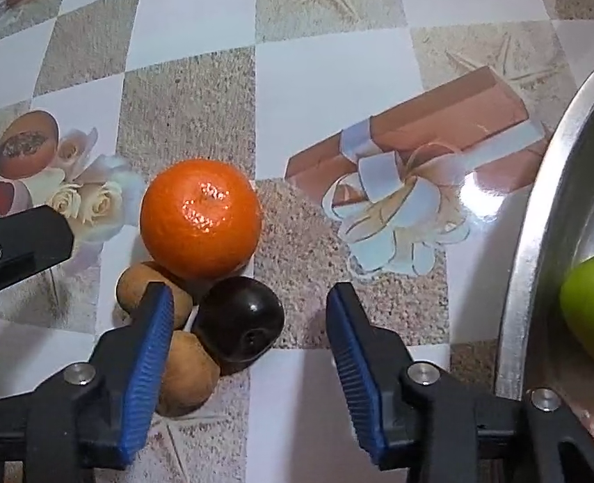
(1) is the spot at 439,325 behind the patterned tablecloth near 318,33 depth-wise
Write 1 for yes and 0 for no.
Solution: 0
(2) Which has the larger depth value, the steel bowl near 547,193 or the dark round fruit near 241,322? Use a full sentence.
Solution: Of the steel bowl near 547,193 and the dark round fruit near 241,322, the more remote from the camera is the dark round fruit.
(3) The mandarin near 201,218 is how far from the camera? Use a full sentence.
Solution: Relative to the camera, the mandarin near 201,218 sits at a depth of 0.125 meters.
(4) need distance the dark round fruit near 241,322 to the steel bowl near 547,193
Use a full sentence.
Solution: The segment joining the dark round fruit near 241,322 and the steel bowl near 547,193 has a length of 0.097 meters.
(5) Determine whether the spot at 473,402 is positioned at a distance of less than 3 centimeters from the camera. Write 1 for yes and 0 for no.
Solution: 0
